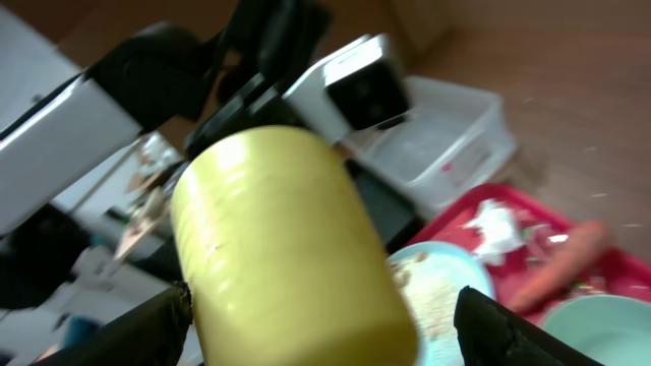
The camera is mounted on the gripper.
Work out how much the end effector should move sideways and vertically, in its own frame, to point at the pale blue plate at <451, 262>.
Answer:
right: 17.7 centimetres; down: 22.1 centimetres
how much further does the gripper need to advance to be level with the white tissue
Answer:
28.9 centimetres
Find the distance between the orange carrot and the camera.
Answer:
33.7 centimetres
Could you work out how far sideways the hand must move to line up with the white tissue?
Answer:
right: 21.9 centimetres
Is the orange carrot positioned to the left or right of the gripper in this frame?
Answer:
right
